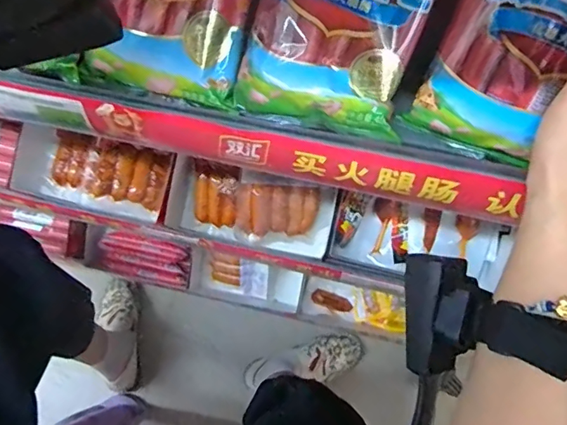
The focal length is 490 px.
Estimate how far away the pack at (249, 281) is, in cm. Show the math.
Edge pixels: (192, 269), (301, 295)
Actual span ≈ 19.6 cm
Apparent span = √((301 - 192)² + (295 - 269)²) = 112 px
Depth = focal length × actual span / apparent span = 490 × 19.6 / 112 = 85.8 cm
